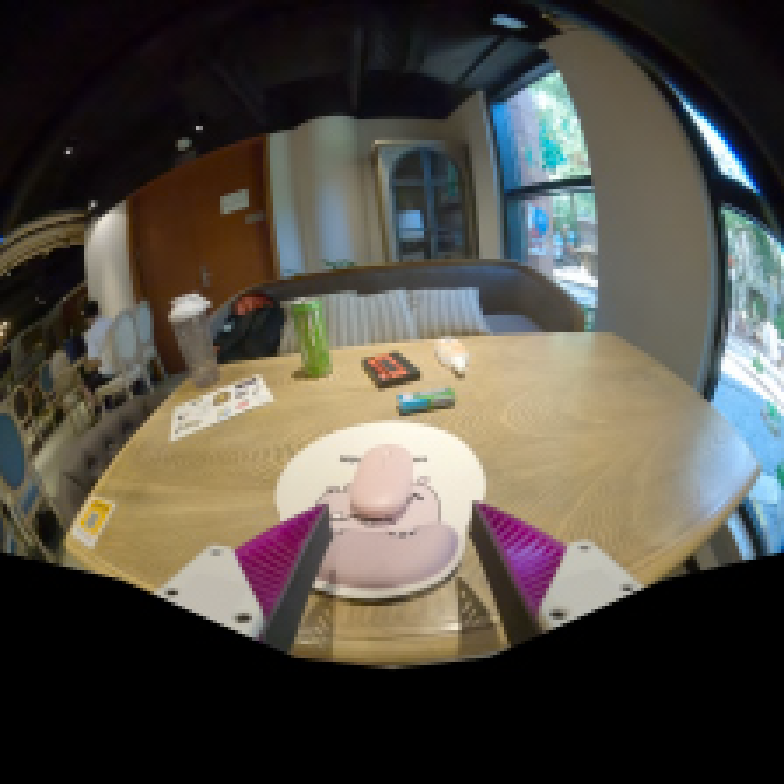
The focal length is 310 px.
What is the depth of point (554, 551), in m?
0.093
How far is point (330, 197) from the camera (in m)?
2.519
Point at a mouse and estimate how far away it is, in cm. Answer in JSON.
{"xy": [383, 484], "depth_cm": 29.7}
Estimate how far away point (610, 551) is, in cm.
19.4
